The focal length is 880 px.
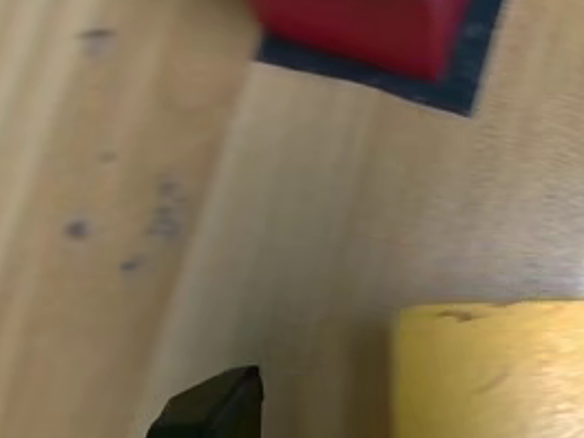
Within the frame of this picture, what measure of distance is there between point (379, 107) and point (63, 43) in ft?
0.242

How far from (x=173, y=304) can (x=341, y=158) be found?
0.157 ft

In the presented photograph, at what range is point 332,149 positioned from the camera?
0.193m

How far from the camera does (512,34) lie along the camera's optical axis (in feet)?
0.630

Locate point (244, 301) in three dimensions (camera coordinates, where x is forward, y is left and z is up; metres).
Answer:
(0.189, 0.010, -0.018)

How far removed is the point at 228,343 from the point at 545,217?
72 millimetres

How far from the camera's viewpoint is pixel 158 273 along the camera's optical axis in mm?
194

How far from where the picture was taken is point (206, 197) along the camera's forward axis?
0.644ft

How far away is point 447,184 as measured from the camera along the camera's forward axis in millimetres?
187

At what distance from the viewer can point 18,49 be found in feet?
0.700

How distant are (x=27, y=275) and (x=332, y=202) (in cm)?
6.9

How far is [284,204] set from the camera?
0.632 feet

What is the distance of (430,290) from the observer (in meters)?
0.182

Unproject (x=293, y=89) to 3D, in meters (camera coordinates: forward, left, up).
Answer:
(0.198, -0.001, 0.028)

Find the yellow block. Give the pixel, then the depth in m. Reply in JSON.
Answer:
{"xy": [520, 419], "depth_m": 0.136}
